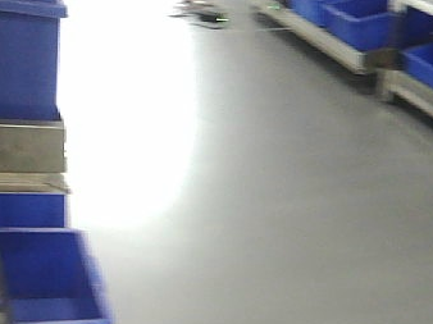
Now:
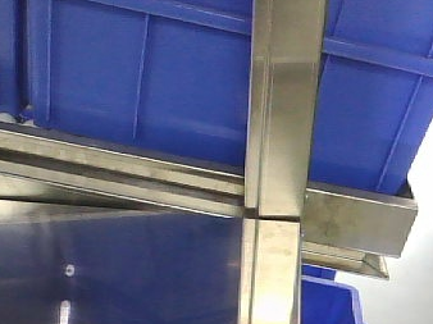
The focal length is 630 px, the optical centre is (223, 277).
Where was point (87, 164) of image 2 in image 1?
out of view
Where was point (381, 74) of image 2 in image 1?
[1, 19]
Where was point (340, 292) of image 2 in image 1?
[67, 239]
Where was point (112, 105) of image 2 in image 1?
out of view
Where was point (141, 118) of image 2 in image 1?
out of view
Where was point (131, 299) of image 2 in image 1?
out of view
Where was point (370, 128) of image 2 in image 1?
[10, 67]
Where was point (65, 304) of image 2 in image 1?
out of view
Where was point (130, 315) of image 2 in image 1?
out of view
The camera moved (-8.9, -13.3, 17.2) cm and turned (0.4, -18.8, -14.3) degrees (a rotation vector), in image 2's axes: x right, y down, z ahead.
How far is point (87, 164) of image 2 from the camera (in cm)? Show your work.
Same point in image 1: out of view, so can't triangulate
Estimated depth ≈ 71.8 cm
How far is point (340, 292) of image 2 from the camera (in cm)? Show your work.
Same point in image 1: (67, 239)
Lens distortion: small
Without the rotation = (67, 239) rotated by (-0.4, 18.8, 14.3) degrees = (288, 233)
Disparity in y = 233 - 292 = -59 px
Pixels from centre = 233 - 277 = -44 px
Depth = (focal length * move down - pixels from centre * move ahead) / disparity = (630 * (-13.3) - (-44) * 17.2) / (-59) = (-8379 - (-756.8)) / (-59) = -7622.2 / (-59) = 129.2 cm
